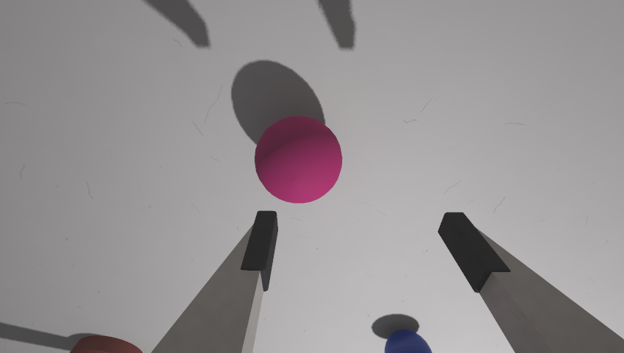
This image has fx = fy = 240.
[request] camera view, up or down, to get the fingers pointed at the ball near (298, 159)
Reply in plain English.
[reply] Direction: up.
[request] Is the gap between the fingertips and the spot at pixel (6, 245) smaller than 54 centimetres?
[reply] Yes.
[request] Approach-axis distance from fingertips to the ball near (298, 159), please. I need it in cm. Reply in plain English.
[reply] 3.6 centimetres along the approach axis.
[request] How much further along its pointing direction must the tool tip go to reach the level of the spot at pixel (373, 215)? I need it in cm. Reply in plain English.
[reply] 8.9 centimetres along the approach axis.
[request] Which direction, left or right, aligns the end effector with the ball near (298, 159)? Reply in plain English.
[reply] That's left.
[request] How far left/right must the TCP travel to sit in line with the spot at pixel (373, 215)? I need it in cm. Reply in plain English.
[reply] 3.5 centimetres to the right, approximately.
